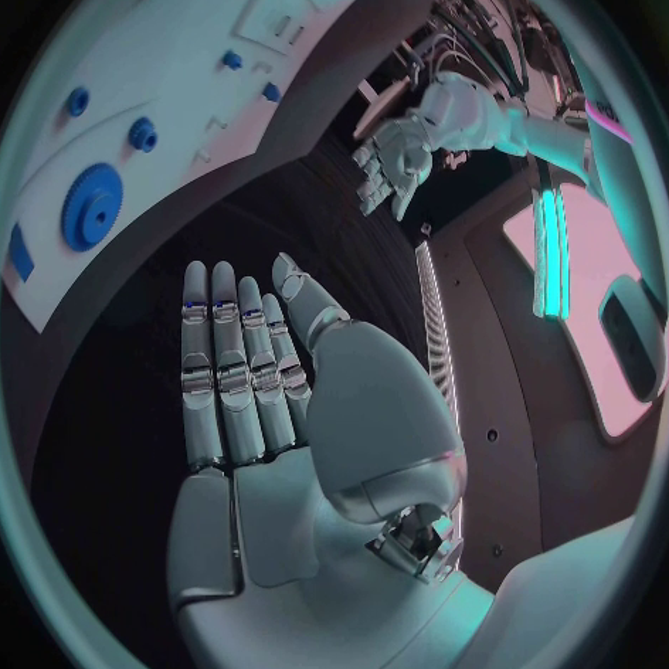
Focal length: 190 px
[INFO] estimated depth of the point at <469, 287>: 172 centimeters
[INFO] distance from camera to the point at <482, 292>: 156 centimeters
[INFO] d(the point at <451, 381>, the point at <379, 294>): 85 centimeters
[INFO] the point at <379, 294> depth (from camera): 120 centimeters
